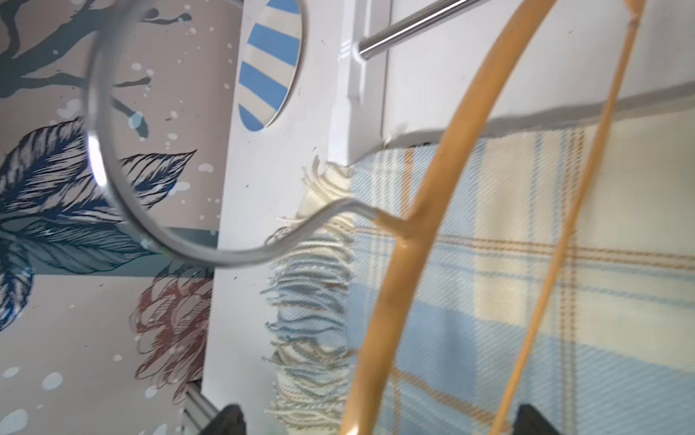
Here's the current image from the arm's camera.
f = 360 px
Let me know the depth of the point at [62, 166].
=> 23.9 inches.
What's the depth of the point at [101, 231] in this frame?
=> 25.0 inches.
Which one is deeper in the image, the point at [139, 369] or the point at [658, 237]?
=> The point at [139, 369].
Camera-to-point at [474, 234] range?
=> 9.4 inches.
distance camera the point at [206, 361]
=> 25.7 inches.
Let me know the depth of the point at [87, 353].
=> 24.6 inches.
